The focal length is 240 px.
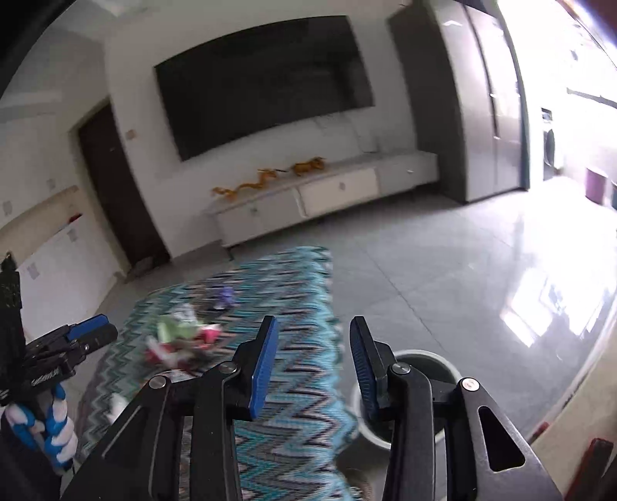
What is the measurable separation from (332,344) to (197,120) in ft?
5.672

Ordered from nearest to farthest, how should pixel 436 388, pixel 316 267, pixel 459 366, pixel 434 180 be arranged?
pixel 436 388
pixel 316 267
pixel 459 366
pixel 434 180

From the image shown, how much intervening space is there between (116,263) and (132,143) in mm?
1585

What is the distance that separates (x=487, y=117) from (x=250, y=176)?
1.914 meters

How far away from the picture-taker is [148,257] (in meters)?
2.205

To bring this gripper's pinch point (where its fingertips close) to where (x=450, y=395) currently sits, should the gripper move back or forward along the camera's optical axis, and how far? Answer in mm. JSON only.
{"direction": "back", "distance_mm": 64}

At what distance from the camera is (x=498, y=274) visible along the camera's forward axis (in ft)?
2.995

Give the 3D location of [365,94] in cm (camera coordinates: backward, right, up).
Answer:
(-148.8, 40.6, 130.7)

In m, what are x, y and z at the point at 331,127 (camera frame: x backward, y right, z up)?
(-1.640, 0.135, 1.047)

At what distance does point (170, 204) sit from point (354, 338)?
1.997 metres

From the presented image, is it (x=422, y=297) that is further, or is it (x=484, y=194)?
(x=484, y=194)

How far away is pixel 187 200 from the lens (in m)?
1.657

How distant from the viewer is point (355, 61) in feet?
4.338

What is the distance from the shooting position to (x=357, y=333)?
10.4cm

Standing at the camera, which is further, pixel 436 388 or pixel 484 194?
pixel 484 194

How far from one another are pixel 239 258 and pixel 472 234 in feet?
5.212

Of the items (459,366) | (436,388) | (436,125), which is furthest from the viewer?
(436,125)

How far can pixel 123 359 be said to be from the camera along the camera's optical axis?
1.290 feet

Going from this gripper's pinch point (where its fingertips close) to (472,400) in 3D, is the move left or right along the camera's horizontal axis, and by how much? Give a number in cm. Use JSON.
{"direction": "right", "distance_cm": 5.1}

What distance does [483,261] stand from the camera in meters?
1.019

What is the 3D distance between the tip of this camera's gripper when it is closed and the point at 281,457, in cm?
20.9

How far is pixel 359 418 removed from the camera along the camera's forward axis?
39.9cm

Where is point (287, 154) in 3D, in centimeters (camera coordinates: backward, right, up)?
(-167.6, -19.9, 81.8)

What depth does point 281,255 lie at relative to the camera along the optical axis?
585 mm

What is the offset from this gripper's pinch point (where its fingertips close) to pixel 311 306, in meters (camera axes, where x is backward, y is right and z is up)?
(-0.287, -0.004, -0.041)

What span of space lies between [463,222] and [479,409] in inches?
65.02

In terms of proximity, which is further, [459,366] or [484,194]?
[484,194]
